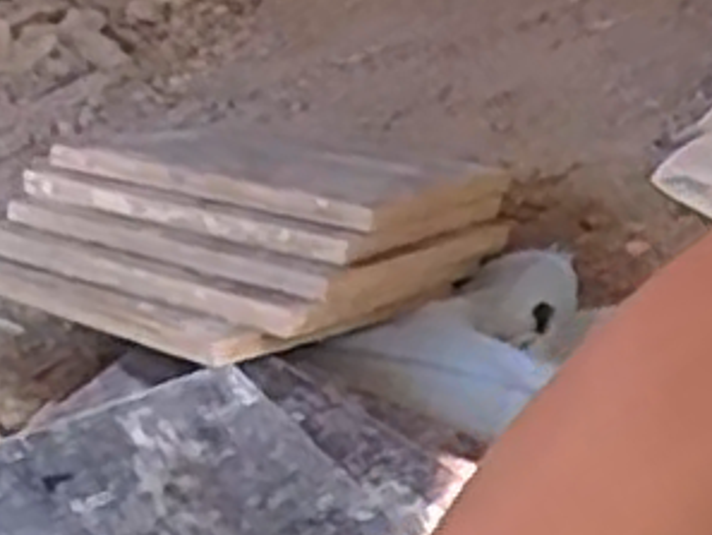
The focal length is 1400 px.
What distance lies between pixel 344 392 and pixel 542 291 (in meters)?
0.190

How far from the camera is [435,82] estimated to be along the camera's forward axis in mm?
1344

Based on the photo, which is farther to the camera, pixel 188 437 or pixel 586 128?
pixel 586 128

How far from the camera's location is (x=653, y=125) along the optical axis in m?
1.240

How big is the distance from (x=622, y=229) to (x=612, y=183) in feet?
0.241

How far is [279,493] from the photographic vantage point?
69.6 cm

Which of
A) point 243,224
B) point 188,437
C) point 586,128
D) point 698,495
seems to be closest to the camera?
point 698,495

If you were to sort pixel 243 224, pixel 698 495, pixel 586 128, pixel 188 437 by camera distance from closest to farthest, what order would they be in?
1. pixel 698 495
2. pixel 188 437
3. pixel 243 224
4. pixel 586 128

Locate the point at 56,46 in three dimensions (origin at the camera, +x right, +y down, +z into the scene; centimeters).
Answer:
(-30.6, -22.5, 141.0)

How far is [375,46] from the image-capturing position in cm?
143.4

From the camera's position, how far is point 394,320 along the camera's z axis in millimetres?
896

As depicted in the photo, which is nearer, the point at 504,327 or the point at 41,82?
the point at 504,327

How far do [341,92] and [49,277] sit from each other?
1.725 ft

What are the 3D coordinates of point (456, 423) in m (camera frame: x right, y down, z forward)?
(0.057, 0.089, 0.805)

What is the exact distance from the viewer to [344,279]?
2.714 feet

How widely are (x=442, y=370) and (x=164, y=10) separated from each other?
0.779 meters

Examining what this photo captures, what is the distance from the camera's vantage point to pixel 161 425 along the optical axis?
723mm

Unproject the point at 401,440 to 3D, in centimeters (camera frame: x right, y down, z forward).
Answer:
(2.5, 9.4, 76.7)

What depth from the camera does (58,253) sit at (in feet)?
2.831

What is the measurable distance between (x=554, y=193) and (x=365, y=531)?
1.632ft

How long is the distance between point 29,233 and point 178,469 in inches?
9.71

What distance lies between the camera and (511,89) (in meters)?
1.307
